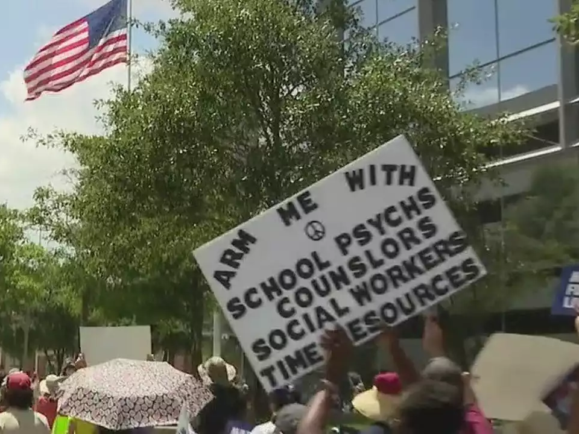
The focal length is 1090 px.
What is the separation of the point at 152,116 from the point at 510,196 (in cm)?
866

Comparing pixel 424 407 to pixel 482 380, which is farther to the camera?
pixel 482 380

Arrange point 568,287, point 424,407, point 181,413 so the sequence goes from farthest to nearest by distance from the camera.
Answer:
point 568,287
point 181,413
point 424,407

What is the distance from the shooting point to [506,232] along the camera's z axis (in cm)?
2022

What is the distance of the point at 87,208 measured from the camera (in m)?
17.2

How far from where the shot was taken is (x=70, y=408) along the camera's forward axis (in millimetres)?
6640

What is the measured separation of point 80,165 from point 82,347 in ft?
27.9

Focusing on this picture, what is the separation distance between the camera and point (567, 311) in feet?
26.6

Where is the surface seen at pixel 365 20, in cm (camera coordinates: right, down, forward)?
(166, -430, 2372)

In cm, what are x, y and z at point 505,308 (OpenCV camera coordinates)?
(399, 169, 2011)

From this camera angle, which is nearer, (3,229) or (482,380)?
(482,380)

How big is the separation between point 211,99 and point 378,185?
30.6 ft

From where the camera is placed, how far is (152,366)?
728 centimetres

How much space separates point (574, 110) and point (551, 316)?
402 cm

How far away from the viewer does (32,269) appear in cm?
3703

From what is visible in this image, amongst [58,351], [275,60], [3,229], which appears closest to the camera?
[275,60]

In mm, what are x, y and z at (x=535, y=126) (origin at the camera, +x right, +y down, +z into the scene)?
(4725, -1730, 20903)

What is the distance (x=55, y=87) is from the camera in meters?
22.2

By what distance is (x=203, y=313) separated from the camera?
28744 mm

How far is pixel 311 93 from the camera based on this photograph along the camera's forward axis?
1459cm

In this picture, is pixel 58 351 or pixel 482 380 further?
pixel 58 351

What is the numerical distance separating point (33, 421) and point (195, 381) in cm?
111

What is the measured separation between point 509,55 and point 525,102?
3.33 feet
